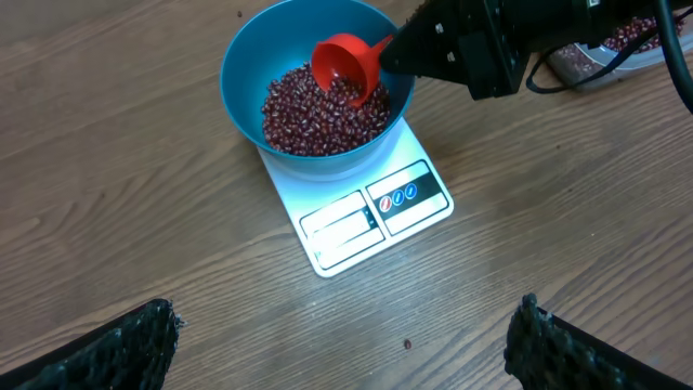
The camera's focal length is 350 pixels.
How much reach is still needed along the approach axis to get level with the scale at <357, 221>?
a. 9 in
b. 15 in
c. 3 in
d. 5 in
a.
